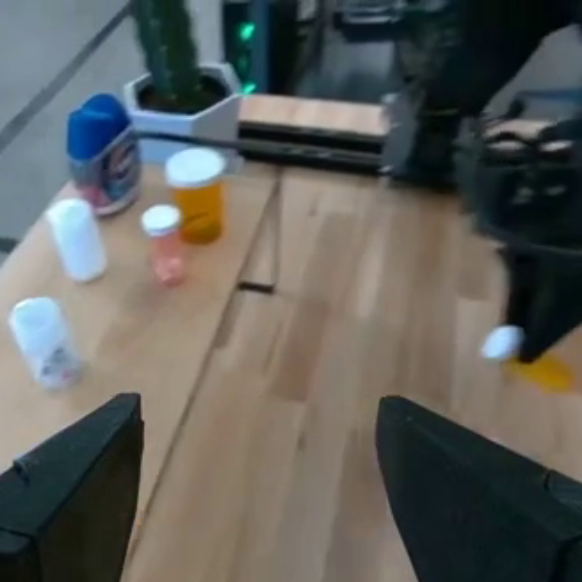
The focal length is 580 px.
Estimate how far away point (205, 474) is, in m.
0.510
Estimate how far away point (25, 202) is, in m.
2.143
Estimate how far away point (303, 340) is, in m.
0.601
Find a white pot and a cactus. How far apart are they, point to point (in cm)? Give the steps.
White pot: pixel (212, 123), depth ≈ 65.8 cm
Cactus: pixel (162, 45), depth ≈ 62.3 cm
Offset across the image ≈ 9.1 cm
Depth offset = 65.8 − 62.3 = 3.5 cm
Total distance = √(offset across the image² + depth offset²) = √(9.1² + 3.5²) = 9.7 cm
